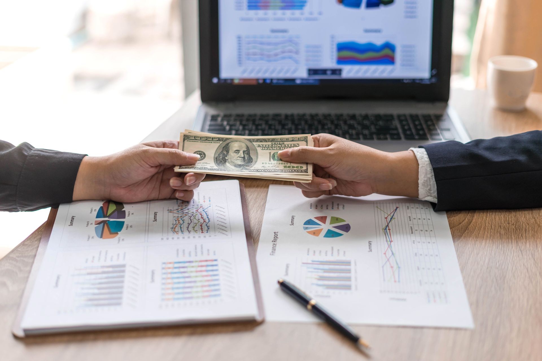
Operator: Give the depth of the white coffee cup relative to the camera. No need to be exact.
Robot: I'd estimate 106cm.
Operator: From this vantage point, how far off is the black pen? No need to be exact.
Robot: Maybe 69cm.
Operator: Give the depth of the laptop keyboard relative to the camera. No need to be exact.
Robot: Its depth is about 100cm.
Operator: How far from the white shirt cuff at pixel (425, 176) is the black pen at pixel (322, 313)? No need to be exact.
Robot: I'd say 24cm.
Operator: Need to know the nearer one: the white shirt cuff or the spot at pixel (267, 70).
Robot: The white shirt cuff, it seems.
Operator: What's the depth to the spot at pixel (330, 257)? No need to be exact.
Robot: About 76cm.
